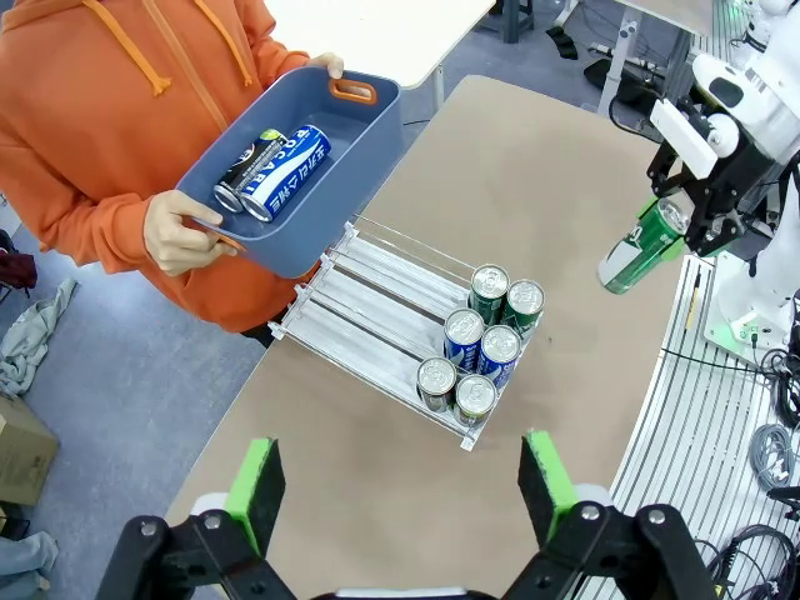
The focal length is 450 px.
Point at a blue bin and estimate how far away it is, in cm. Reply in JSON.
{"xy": [273, 240], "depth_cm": 47.7}
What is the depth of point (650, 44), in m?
2.40
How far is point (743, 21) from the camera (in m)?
1.38
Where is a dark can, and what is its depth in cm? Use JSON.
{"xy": [438, 378], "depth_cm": 56.9}
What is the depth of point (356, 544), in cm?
59.6
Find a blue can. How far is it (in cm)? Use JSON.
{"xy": [268, 193], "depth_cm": 52.8}
